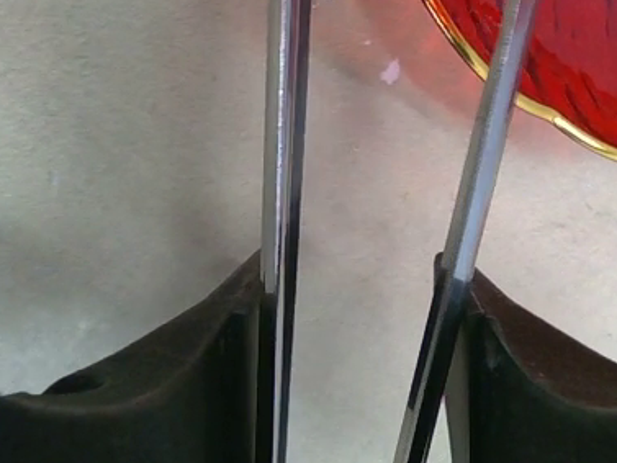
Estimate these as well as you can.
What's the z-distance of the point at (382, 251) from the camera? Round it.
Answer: I'd estimate 19 centimetres.
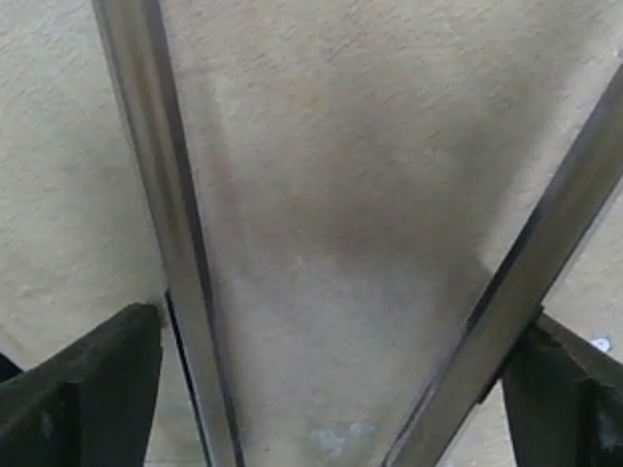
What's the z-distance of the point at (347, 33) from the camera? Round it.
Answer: I'd estimate 12 centimetres.
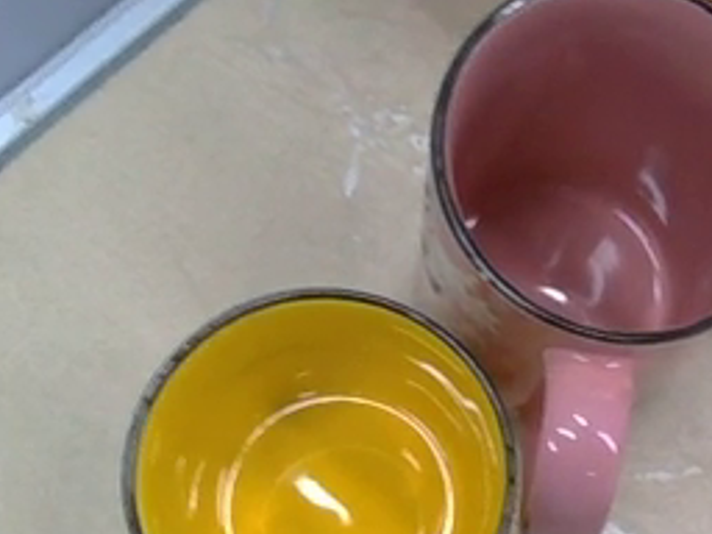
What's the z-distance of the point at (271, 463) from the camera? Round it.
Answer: I'd estimate 32 centimetres.
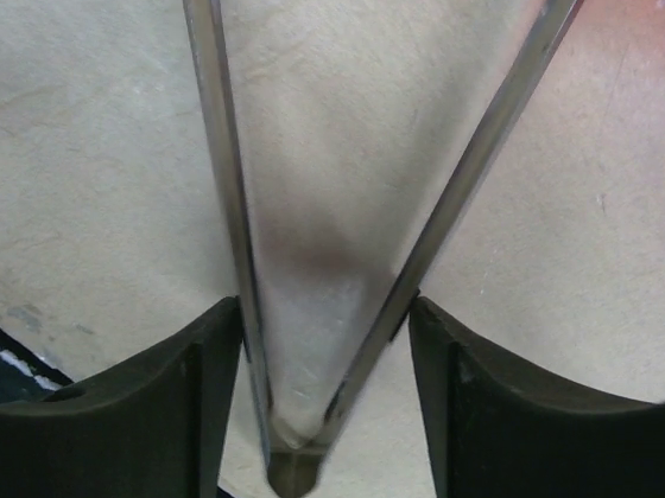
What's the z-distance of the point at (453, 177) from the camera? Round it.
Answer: I'd estimate 14 centimetres.
